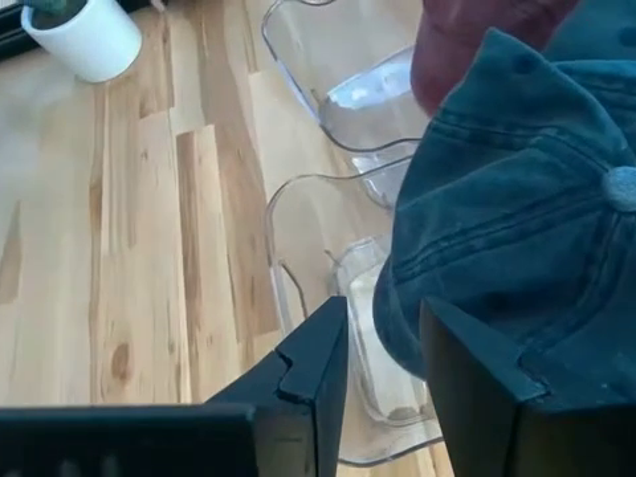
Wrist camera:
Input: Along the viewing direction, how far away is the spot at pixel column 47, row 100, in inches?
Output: 22.3 in
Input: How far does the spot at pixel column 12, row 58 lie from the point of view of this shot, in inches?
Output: 24.4 in
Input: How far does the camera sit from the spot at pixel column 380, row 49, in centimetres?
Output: 44.0 cm
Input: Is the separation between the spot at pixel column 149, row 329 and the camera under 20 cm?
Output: No
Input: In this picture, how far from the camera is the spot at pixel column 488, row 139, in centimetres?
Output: 19.8 cm
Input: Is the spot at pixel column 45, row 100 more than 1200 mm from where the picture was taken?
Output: No
